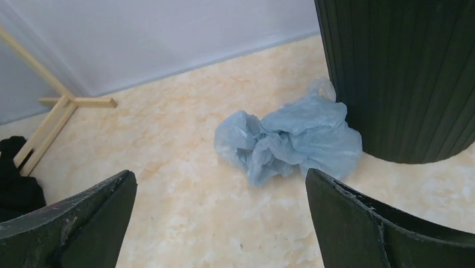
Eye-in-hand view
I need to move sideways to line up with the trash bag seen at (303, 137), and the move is 9.6 cm to the right.
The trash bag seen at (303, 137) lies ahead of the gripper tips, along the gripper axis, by 14.3 cm.
